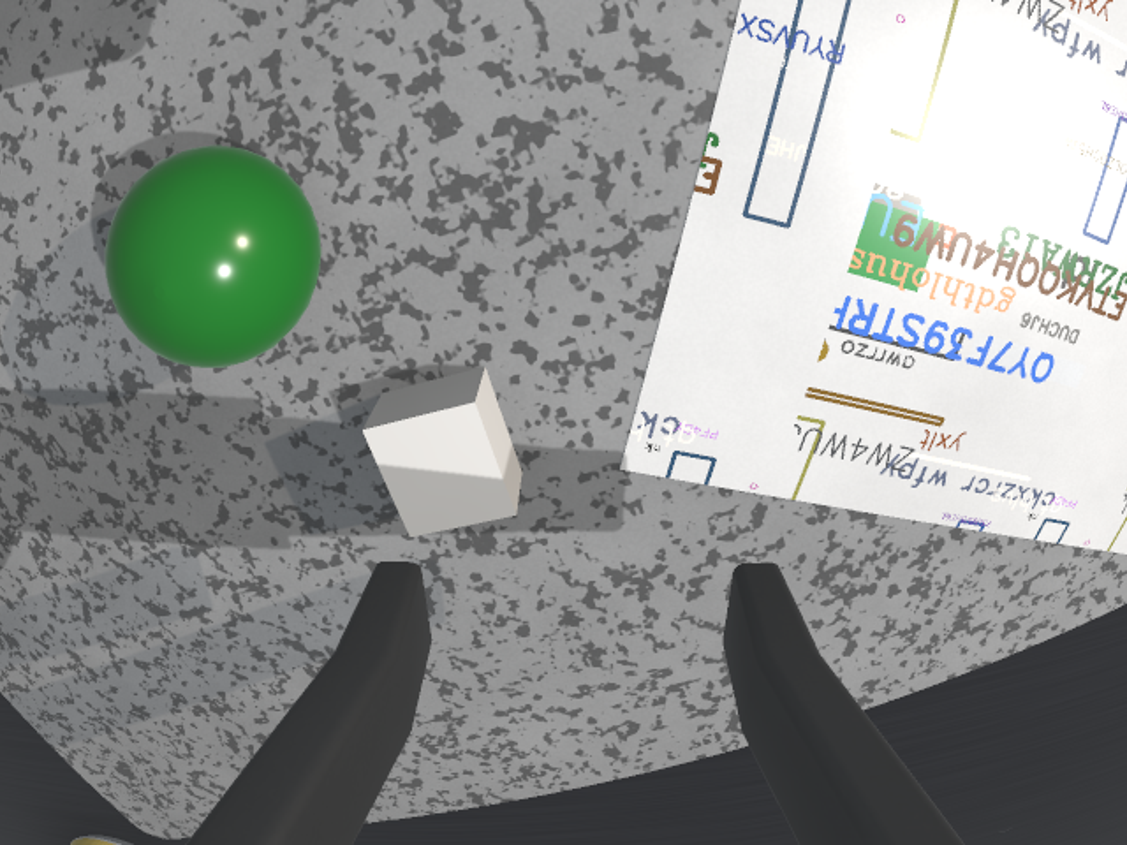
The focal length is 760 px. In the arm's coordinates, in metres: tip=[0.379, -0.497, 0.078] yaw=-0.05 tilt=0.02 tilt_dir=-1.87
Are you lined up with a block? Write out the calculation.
Block: at (446, 453)
Going straight down, the gripper lands at: (578, 491)
Offset right in the picture ≈ -0.025 m
Offset up in the picture ≈ 0.019 m
Picture right, in the arm's axes = (cos(yaw), sin(yaw)) = (cos(-0.05), sin(-0.05)) = (0.999, -0.050)
Picture up, in the arm's axes = (-sin(yaw), cos(yaw)) = (0.050, 0.999)
Move = offset right · picture right + offset up · picture up = -0.025 · (0.999, -0.050) + 0.019 · (0.050, 0.999) = (-0.024, 0.020) m
New position = tip + move = (0.379, -0.497) + (-0.024, 0.020) = (0.355, -0.477) m
Distance to move = √((-0.024)² + 0.020²) = 0.031 m
Lined up (within 0.02 m)? 0.031 ≥ 0.02, so no
